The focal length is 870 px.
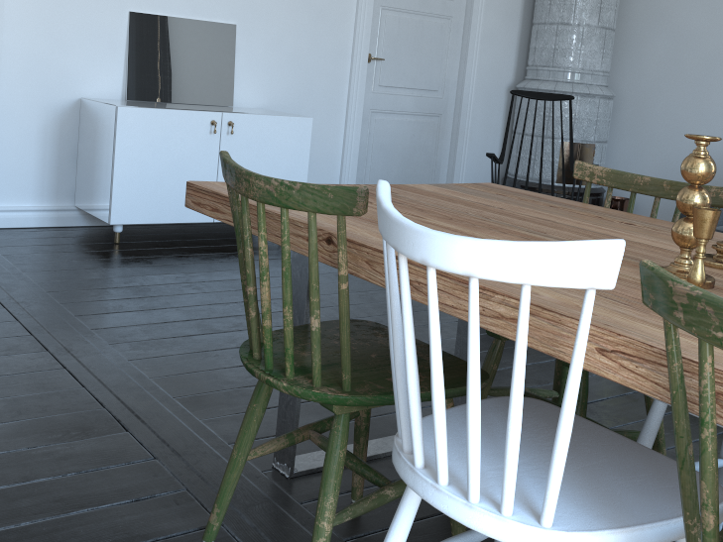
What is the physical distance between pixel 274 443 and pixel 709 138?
1056 millimetres

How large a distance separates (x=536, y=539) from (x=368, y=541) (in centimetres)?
84

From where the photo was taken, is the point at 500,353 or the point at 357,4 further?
the point at 357,4

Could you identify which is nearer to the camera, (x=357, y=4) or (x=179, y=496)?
(x=179, y=496)

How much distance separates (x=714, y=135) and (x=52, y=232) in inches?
173

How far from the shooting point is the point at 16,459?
215cm

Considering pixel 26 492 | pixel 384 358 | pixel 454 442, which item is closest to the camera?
pixel 454 442

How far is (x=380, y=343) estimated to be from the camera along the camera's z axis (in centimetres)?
189

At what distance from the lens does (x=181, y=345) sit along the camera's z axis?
3.10 meters

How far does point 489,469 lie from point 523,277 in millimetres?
394

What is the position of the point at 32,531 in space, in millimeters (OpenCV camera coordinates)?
(-686, 540, 1851)

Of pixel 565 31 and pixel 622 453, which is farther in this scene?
pixel 565 31

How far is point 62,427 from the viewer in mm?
2346

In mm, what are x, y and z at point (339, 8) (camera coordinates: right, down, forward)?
(-141, -1733, 5629)

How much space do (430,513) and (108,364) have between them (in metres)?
1.23

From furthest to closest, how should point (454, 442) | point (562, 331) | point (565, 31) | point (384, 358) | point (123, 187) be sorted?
point (565, 31) > point (123, 187) > point (384, 358) > point (454, 442) > point (562, 331)

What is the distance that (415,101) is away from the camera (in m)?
6.27

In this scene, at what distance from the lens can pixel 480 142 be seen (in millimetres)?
6694

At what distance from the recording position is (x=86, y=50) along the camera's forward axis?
4694mm

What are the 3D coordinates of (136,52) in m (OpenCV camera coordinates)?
(-1.29, -1.25, 4.84)

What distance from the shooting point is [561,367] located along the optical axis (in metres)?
2.41

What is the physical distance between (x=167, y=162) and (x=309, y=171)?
1.43 m

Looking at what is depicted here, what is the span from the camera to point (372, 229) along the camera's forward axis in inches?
65.4
